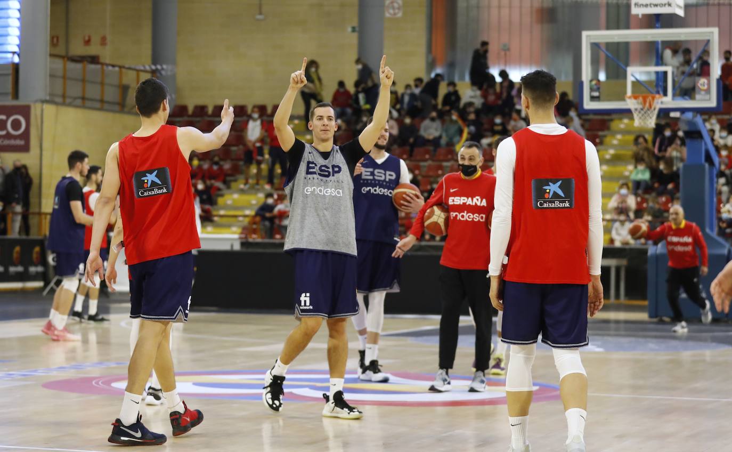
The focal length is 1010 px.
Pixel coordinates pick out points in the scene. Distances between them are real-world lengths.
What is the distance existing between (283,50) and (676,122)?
13.2 metres

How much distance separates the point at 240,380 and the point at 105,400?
1.47 m

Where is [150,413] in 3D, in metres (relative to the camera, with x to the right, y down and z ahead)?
(-1.50, 1.31, 7.03)

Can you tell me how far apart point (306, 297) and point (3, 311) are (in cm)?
1124

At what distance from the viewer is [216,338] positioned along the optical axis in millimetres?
12609

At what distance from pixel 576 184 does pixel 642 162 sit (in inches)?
683

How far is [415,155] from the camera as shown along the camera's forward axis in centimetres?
2452

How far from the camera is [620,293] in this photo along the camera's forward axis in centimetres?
2088

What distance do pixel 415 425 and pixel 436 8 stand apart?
82.1ft

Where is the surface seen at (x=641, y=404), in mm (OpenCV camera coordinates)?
(2079, 1348, 7598)

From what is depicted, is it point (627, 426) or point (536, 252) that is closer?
point (536, 252)

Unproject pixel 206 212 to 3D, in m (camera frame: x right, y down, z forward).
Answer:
(-3.75, -0.31, 23.78)

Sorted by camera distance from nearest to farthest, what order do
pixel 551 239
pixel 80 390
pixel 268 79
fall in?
pixel 551 239 < pixel 80 390 < pixel 268 79

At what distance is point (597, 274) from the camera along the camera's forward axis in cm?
534

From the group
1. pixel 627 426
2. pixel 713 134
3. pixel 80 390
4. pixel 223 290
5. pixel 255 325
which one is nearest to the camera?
pixel 627 426

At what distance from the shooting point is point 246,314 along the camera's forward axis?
655 inches

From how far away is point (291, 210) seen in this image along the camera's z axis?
6.99 meters

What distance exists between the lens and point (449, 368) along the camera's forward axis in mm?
8156

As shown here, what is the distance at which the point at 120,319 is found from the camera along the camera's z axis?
1544 cm

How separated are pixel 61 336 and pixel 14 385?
377 centimetres

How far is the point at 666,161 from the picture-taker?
21547 millimetres

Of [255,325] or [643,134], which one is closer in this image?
[255,325]
